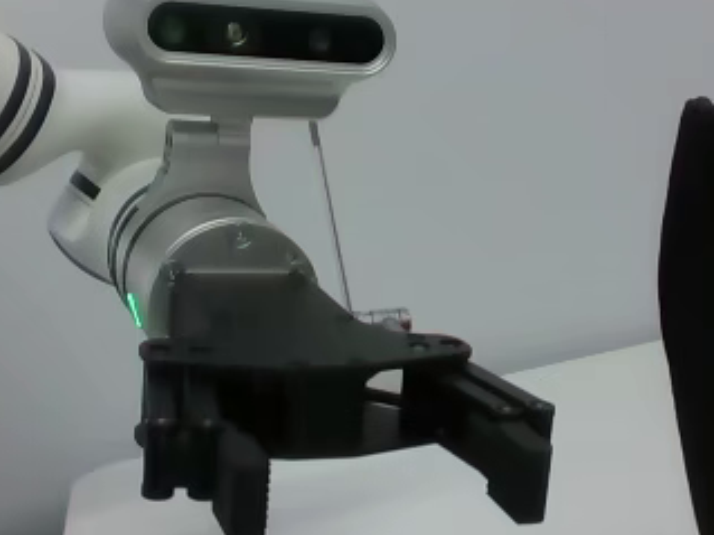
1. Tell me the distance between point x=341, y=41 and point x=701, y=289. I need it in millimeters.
It comes to 174 millimeters.
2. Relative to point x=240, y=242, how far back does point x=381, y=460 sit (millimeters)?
Close to 281 millimeters.
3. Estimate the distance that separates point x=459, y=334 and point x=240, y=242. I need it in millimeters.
Best guess: 416 millimeters.
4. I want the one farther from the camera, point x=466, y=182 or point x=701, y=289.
That's point x=466, y=182.
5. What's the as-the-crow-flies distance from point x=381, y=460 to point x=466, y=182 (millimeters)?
Approximately 207 millimeters.
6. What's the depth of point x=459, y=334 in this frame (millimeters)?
That's 915 millimeters.
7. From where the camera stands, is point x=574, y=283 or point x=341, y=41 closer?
Point x=341, y=41 is closest.
